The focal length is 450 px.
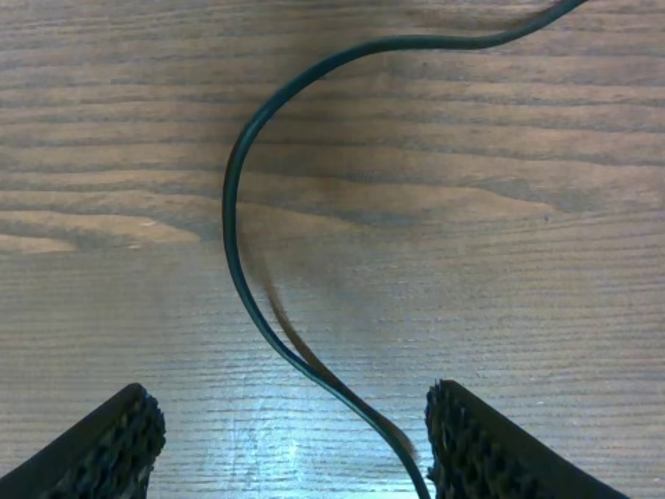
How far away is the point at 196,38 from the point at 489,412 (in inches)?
7.84

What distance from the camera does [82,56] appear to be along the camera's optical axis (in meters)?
0.20

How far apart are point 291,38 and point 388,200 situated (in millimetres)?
87

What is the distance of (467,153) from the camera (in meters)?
0.21

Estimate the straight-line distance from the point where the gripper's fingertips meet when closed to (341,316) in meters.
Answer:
0.11

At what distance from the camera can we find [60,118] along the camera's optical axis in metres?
0.20

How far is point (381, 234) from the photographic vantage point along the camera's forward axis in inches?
8.06

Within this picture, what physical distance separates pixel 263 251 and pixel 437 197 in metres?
0.08

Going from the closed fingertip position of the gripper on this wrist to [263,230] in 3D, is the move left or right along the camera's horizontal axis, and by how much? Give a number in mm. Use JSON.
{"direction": "left", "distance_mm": 22}

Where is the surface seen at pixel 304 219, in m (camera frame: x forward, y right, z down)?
(0.204, -0.013, -0.013)

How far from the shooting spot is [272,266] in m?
0.20

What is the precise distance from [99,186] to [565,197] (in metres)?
0.21

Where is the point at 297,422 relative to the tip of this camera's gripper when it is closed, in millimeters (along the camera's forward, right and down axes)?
(108, -6, 44)

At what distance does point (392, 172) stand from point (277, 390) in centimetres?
11.1

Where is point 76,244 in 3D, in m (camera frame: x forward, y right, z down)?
(0.201, -0.120, -0.002)

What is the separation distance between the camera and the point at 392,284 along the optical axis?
8.05 inches

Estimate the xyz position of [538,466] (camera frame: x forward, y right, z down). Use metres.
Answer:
(0.064, 0.028, 0.030)

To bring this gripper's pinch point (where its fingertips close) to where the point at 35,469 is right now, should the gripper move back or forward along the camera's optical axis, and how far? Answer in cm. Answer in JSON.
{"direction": "back", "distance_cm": 3.9}

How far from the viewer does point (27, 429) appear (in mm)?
199

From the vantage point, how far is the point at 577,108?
208 mm

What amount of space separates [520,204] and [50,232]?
0.22 m

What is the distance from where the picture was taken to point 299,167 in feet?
0.67
